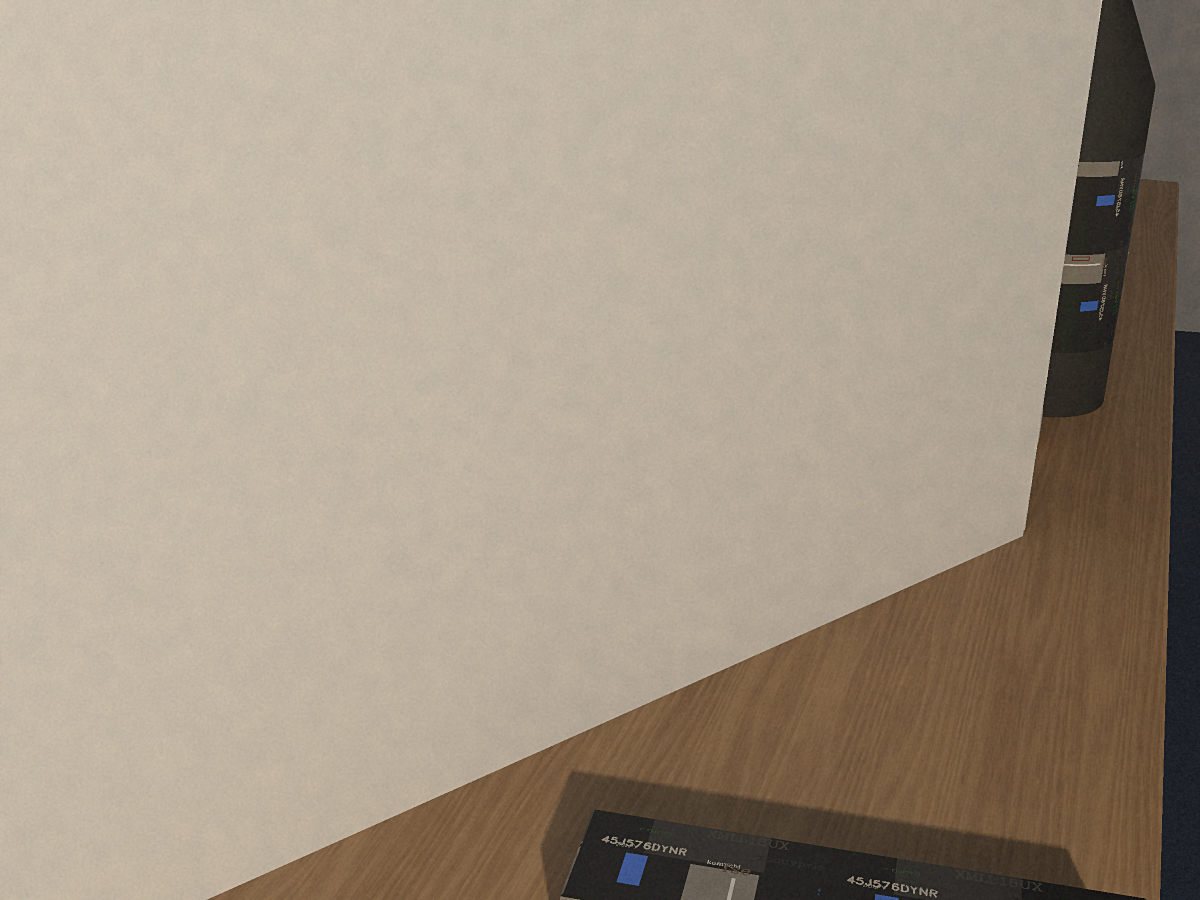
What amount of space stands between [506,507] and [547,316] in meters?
0.07

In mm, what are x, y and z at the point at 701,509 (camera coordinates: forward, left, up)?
(586, -40, -23)

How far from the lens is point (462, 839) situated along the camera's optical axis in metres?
0.53

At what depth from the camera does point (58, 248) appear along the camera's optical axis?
0.40 m

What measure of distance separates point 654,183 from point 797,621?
0.22m

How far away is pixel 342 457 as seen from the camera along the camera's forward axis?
1.552 ft

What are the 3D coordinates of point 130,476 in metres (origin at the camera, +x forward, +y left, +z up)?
(0.430, 0.135, -0.008)

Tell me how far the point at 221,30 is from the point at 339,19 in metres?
0.04

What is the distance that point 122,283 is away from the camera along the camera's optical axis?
409 millimetres

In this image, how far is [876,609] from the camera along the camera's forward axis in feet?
2.21

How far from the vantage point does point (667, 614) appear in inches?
23.42

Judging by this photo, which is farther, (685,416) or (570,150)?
(685,416)

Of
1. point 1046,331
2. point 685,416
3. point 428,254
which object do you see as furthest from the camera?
point 1046,331

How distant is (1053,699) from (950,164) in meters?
0.22

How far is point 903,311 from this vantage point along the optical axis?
0.62 meters

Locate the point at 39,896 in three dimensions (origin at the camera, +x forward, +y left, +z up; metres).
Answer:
(0.461, 0.172, -0.137)

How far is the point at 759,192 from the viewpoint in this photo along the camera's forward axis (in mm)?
545

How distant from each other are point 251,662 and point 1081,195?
54.1 centimetres

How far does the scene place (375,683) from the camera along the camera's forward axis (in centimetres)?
51.4

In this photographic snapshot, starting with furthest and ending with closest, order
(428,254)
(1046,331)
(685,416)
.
(1046,331) → (685,416) → (428,254)

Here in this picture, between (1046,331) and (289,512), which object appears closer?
(289,512)

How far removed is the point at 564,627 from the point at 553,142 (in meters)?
0.18
